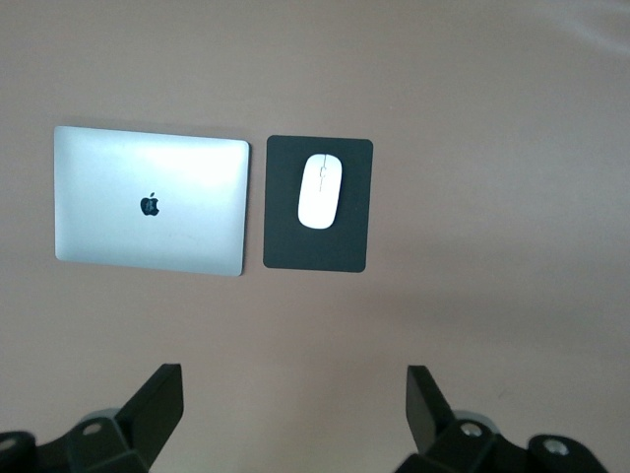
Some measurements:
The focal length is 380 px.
More than 90 cm between the camera and the spot at pixel (140, 187)?
1) No
2) Yes

1

More than 30 cm between the camera and the spot at pixel (285, 31)?
1) Yes
2) No

1

More than 120 cm between the camera and the spot at pixel (240, 394)?
1) Yes
2) No

2

More than 100 cm between the camera and the spot at pixel (571, 328)?
1) No
2) Yes

1

More than 30 cm between the camera and the spot at pixel (551, 195)?
1) Yes
2) No

1

More than 100 cm between the camera and the spot at pixel (568, 102)?
1) Yes
2) No

2

What is the distance between the camera and the spot at pixel (344, 129)?
1) 27.6 cm
2) 58.4 cm

2

I'm wondering how far the spot at pixel (568, 102) is from the spot at pixel (571, 328).
1) 10.3 cm
2) 19.2 cm
3) 35.9 cm
4) 5.5 cm

3

